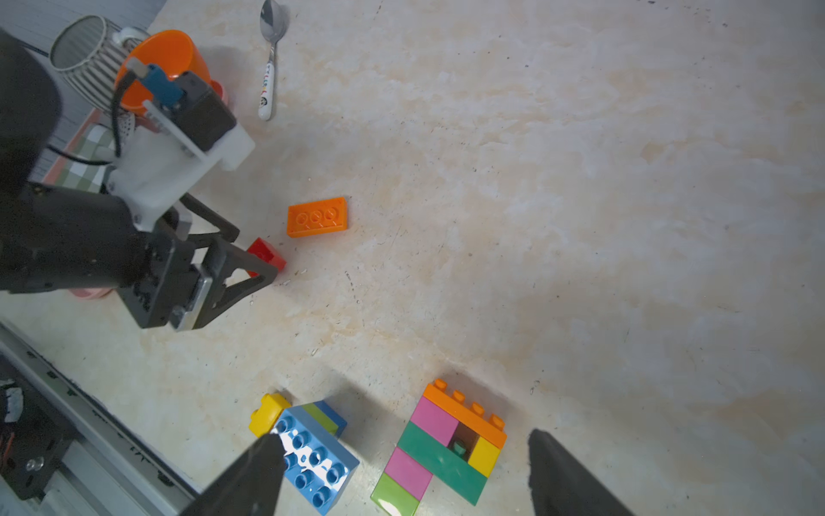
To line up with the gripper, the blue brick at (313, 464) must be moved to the right in this image.
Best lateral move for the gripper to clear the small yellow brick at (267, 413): right.
